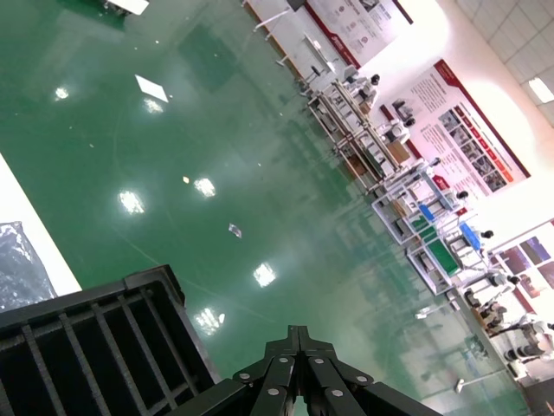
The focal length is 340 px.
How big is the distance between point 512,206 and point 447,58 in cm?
281.2

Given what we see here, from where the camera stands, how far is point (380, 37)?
244.67 inches

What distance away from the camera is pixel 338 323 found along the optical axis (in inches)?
111.90

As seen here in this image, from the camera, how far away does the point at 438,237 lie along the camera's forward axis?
579.5 cm

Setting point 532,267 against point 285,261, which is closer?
point 285,261

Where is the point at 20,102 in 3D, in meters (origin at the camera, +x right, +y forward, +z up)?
(-1.208, 1.567, 0.502)

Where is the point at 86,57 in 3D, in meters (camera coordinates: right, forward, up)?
(-1.245, 2.167, 0.985)

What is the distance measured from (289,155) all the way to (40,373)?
158.44 inches

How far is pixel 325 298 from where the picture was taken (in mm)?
2905

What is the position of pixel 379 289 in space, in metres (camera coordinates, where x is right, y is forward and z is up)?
(1.211, 4.076, -0.957)

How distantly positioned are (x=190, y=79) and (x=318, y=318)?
8.131ft

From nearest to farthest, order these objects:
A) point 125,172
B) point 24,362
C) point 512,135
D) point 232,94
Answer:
1. point 24,362
2. point 125,172
3. point 232,94
4. point 512,135

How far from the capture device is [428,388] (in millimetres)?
3520

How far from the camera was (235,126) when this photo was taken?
3.471 meters

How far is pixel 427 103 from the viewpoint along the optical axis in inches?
238.35

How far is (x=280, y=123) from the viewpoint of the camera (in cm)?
474.6

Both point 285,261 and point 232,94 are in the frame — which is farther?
point 232,94

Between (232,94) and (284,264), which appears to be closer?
(284,264)

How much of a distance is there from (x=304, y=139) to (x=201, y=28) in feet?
6.884

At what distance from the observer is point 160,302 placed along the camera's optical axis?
489 mm

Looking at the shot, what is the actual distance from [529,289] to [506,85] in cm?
356.7

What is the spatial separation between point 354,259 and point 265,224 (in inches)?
64.06

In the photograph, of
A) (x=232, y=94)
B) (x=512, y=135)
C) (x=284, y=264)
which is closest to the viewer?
(x=284, y=264)
